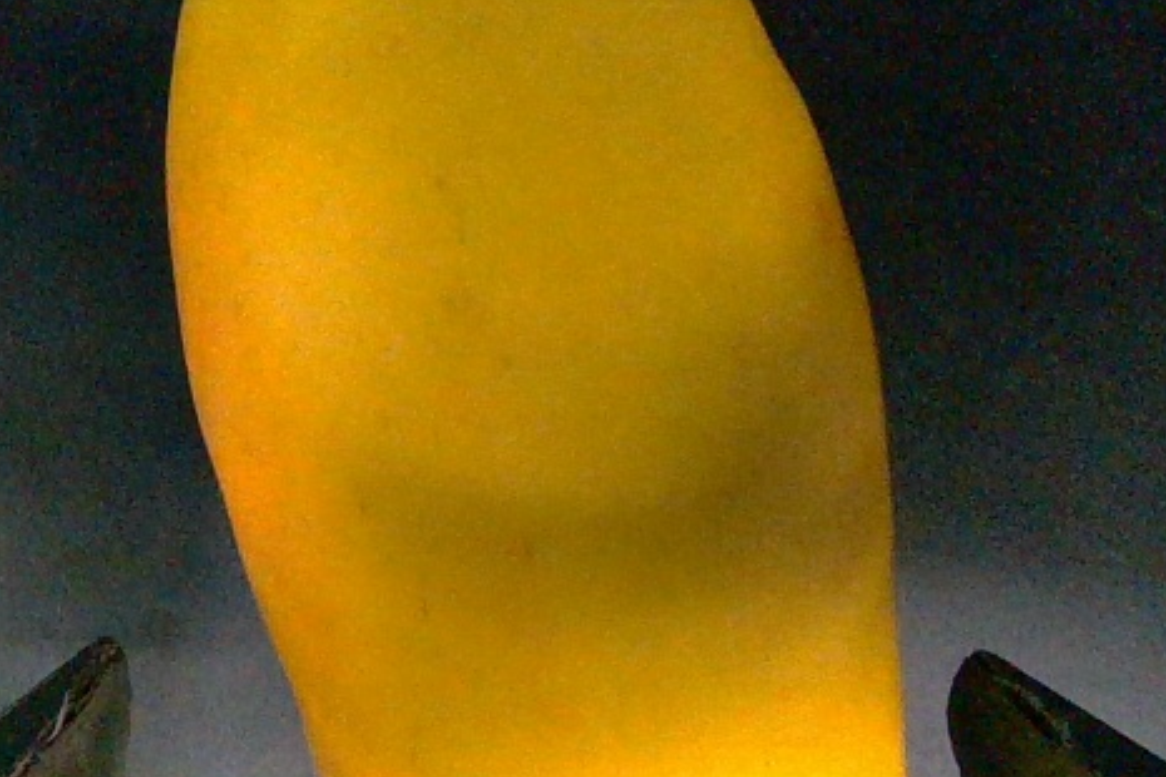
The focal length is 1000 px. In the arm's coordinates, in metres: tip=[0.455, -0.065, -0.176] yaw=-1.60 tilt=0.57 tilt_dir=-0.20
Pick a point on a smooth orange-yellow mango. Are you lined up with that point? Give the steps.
Smooth orange-yellow mango: at (532, 472)
Spot straight below the gripper: (535, 682)
Offset right in the image ≈ -0.008 m
Offset up in the image ≈ 0.021 m
Image right, in the arm's axes = (cos(yaw), sin(yaw)) = (cos(-1.60), sin(-1.60)) = (-0.029, -1.000)
Image up, in the arm's axes = (-sin(yaw), cos(yaw)) = (1.000, -0.029)
Move = offset right × image right + offset up × image up = -0.008 × (-0.029, -1.000) + 0.021 × (1.000, -0.029) = (0.021, 0.007) m
Target = tip + move = (0.455, -0.065) + (0.021, 0.007) = (0.476, -0.058) m
Distance to move = √(0.021² + 0.007²) = 0.022 m
Lined up (within 0.02 m)? 0.022 ≥ 0.02, so no
